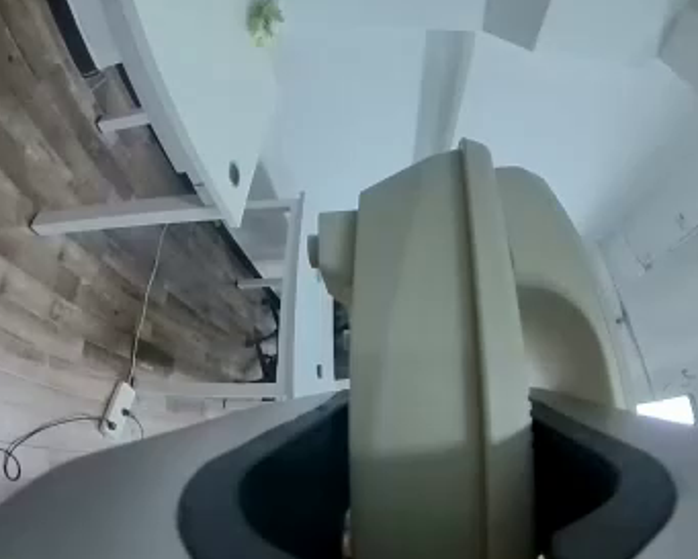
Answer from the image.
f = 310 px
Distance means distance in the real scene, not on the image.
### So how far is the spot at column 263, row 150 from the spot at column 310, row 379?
107.5cm.

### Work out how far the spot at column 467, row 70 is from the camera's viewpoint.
89.1cm.

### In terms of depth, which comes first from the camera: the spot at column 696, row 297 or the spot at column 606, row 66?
The spot at column 606, row 66.

